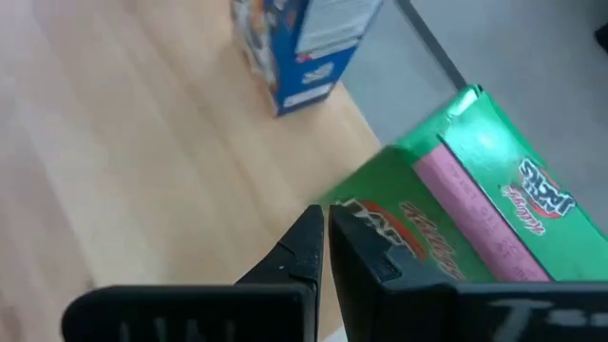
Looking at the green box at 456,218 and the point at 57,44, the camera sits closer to the green box at 456,218.
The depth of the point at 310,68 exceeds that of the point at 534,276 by 0.078 m.
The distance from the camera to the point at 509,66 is 1.612 m.
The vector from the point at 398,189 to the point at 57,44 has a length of 0.236 m.
